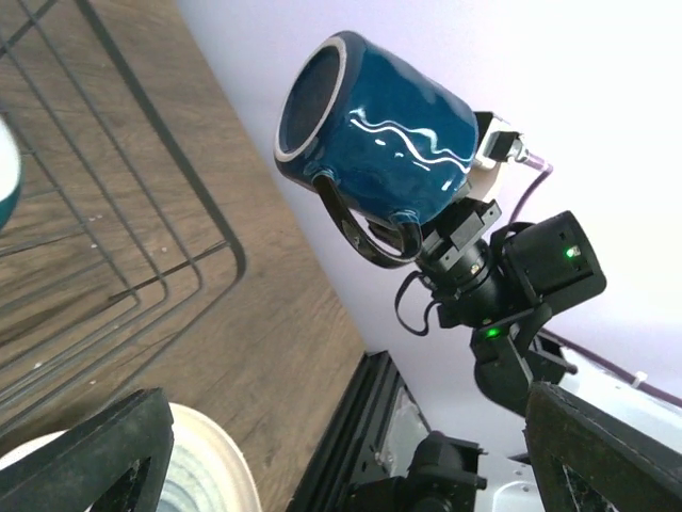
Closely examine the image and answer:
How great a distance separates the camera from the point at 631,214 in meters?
0.57

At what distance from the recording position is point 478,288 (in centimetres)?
34.2

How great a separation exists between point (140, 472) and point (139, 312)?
0.29 meters

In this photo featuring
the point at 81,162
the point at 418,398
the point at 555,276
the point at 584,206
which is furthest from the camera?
the point at 418,398

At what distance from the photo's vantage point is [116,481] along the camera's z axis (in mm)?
76

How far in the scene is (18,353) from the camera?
0.25 m

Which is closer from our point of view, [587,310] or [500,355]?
[500,355]

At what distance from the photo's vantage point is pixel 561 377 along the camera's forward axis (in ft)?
1.11

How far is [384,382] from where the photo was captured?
677 mm

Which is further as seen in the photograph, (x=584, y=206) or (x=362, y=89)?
(x=584, y=206)

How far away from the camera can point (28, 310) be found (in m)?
0.27

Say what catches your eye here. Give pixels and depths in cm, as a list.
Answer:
- mug (373, 128): 19.7 cm

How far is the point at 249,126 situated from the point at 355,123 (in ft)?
1.81

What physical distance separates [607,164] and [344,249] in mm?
404

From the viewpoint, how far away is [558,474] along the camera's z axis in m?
0.08

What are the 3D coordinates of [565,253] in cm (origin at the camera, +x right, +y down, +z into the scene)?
(17.0, -0.5, 32.1)

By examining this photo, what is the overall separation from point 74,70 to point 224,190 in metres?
0.19

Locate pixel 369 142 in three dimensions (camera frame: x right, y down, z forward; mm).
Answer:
(11, -56, 199)
